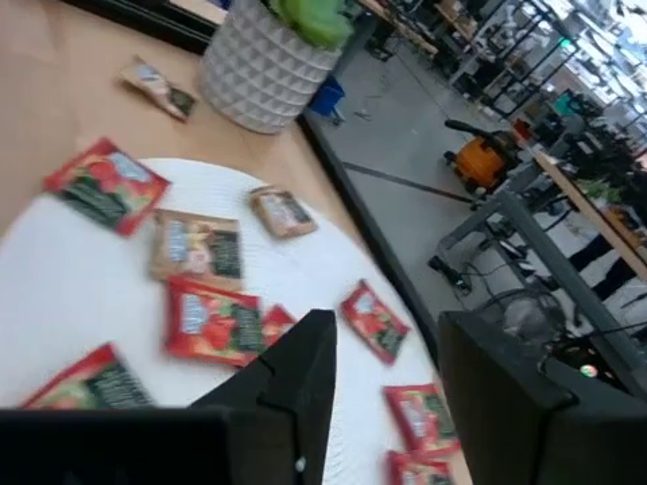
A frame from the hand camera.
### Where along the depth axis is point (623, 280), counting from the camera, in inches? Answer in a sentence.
From where the picture was taken, point (623, 280) is about 99.1 inches away.

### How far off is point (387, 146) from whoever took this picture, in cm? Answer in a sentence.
The z-distance from the camera to point (387, 146) is 334.2 centimeters.

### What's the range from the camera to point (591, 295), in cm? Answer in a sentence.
Point (591, 295) is at a depth of 229.9 centimeters.

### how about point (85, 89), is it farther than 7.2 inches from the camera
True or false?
True.

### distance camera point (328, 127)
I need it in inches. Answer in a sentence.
In this image, the depth of point (328, 127) is roughly 114.1 inches.

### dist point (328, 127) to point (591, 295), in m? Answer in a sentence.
The segment joining point (328, 127) and point (591, 295) has a length of 1.882 meters.

